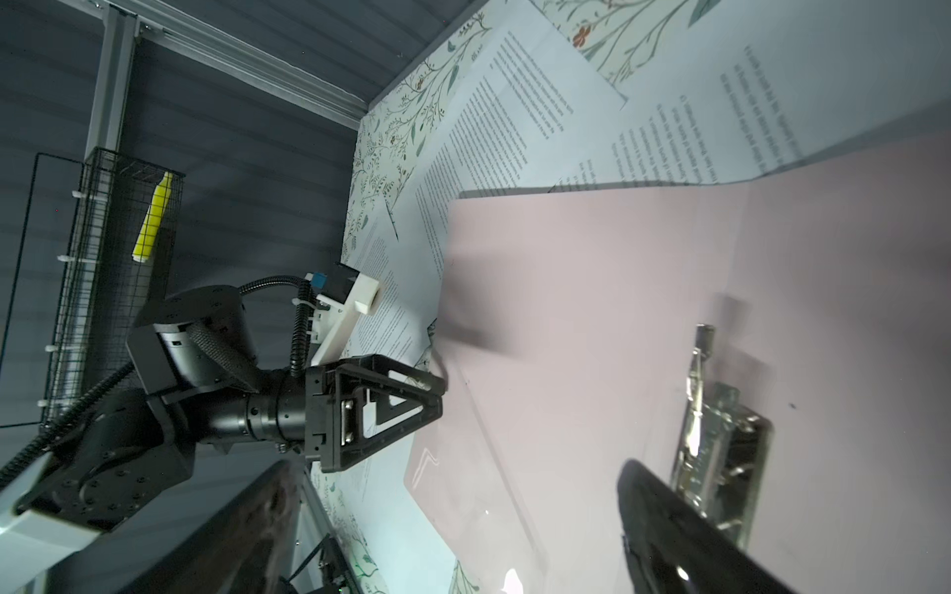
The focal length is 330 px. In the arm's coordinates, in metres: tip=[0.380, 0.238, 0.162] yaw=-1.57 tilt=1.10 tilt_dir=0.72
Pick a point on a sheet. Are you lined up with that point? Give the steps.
Sheet: at (784, 85)
Going straight down, the gripper lands at: (672, 433)
Gap right in the picture ≈ 0.078 m
Gap up in the picture ≈ 0.157 m
Picture right, in the arm's axes = (cos(yaw), sin(yaw)) = (cos(-1.57), sin(-1.57)) = (0.001, -1.000)
Picture up, in the arm's axes = (-sin(yaw), cos(yaw)) = (1.000, 0.001)
Move = gap right × picture right + gap up × picture up = 0.078 × (0.001, -1.000) + 0.157 × (1.000, 0.001) = (0.157, -0.078) m
New position = tip + move = (0.380, 0.238) + (0.157, -0.078) = (0.537, 0.160) m
Length of the move = √(0.157² + (-0.078)²) = 0.175 m
Lined up (within 0.02 m)? 0.175 ≥ 0.02, so no
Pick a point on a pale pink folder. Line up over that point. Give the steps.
Pale pink folder: at (582, 283)
Going straight down, the gripper lands at: (672, 433)
Gap right in the picture ≈ -0.043 m
Gap up in the picture ≈ 0.091 m
Picture right, in the arm's axes = (cos(yaw), sin(yaw)) = (cos(-1.57), sin(-1.57)) = (0.001, -1.000)
Picture up, in the arm's axes = (-sin(yaw), cos(yaw)) = (1.000, 0.001)
Move = gap right × picture right + gap up × picture up = -0.043 × (0.001, -1.000) + 0.091 × (1.000, 0.001) = (0.091, 0.043) m
New position = tip + move = (0.380, 0.238) + (0.091, 0.043) = (0.471, 0.281) m
Length of the move = √(0.091² + 0.043²) = 0.101 m
Lined up to begin with (within 0.02 m)? 0.101 ≥ 0.02, so no
